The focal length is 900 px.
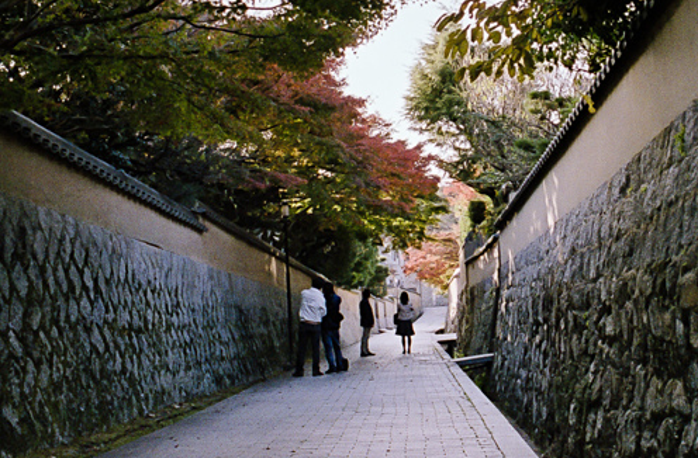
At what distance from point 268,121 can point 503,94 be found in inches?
527

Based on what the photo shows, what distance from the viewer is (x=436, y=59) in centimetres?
2682

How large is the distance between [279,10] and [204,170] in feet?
34.4

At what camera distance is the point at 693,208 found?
5.32 m

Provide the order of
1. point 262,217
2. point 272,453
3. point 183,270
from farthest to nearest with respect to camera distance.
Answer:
point 262,217, point 183,270, point 272,453

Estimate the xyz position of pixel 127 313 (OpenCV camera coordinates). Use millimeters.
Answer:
(-2982, 1132, 12127)

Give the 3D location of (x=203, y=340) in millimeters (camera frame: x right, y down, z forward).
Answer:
(-2631, 1990, 16351)

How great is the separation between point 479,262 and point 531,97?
268 inches

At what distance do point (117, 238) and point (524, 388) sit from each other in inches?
234

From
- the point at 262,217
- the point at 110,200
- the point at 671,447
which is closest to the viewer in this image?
the point at 671,447

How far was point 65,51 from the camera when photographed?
408 inches

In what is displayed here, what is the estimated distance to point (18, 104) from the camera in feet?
23.7

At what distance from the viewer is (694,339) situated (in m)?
5.12

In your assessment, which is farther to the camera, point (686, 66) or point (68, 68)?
point (68, 68)

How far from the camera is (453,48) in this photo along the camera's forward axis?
178 inches

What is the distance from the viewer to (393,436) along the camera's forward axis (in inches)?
376

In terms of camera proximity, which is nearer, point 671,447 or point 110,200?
point 671,447

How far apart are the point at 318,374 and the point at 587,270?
38.6 ft

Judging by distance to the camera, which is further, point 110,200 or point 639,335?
point 110,200

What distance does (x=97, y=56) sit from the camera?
919 centimetres

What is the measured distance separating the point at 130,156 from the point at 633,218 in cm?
1312

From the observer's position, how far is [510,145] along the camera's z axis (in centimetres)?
2442

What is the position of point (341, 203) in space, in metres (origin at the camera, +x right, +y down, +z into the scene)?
(-0.19, -0.60, 20.22)
